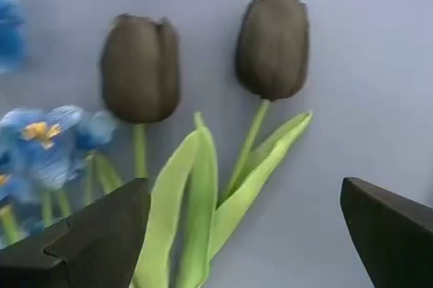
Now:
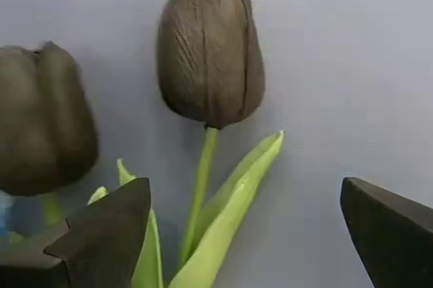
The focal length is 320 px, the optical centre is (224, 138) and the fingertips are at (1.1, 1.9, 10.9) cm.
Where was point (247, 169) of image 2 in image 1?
[281, 137]
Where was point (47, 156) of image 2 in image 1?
[154, 101]
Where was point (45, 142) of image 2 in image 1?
[155, 91]
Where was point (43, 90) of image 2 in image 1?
[160, 53]
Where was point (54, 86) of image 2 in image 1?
[167, 52]
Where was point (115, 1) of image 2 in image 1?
out of view
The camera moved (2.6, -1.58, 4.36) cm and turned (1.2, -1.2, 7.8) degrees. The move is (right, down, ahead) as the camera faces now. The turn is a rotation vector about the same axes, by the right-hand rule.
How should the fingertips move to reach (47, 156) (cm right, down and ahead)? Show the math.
In image 1: (154, 101)
Lens distortion: small
With the camera's turn undone = (154, 101) rotated by (-1.2, 1.2, -7.8) degrees = (157, 117)
Disparity in x = 157 - 47 = 110 px
Pixels from centre = 157 - 224 = -67 px
Depth = (focal length · move right - pixels from centre · move ahead) / disparity = (320 · 2.6 - (-67) · 4.36) / 110 = (832 - (-292.12)) / 110 = 1124.12 / 110 = 10.2 cm
Right of the camera = (x - centre x) · depth / focal length = (47 - 224) · 10.2 / 320 = -5.6 cm
Down from the camera = (y - centre y) · depth / focal length = (156 - 138) · 10.2 / 320 = 0.6 cm
From the fingertips = (right, down, depth) - fingertips = (-5.6, 0.6, 10.2) - (1.1, 1.9, 10.9) = (-6.7, -1.3, -0.7) cm
Is that point where the fingertips would close? no
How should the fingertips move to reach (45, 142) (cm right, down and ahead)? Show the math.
In image 1: (155, 91)
Lens distortion: small
With the camera's turn undone = (155, 91) rotated by (-1.2, 1.2, -7.8) degrees = (157, 107)
Disparity in x = 157 - 45 = 112 px
Pixels from centre = 157 - 224 = -67 px
Depth = (focal length · move right - pixels from centre · move ahead) / disparity = (320 · 2.6 - (-67) · 4.36) / 112 = (832 - (-292.12)) / 112 = 1124.12 / 112 = 10.0 cm
Right of the camera = (x - centre x) · depth / focal length = (45 - 224) · 10.0 / 320 = -5.6 cm
Down from the camera = (y - centre y) · depth / focal length = (142 - 138) · 10.0 / 320 = 0.1 cm
From the fingertips = (right, down, depth) - fingertips = (-5.6, 0.1, 10.0) - (1.1, 1.9, 10.9) = (-6.7, -1.8, -0.9) cm
Is that point where the fingertips would close? no
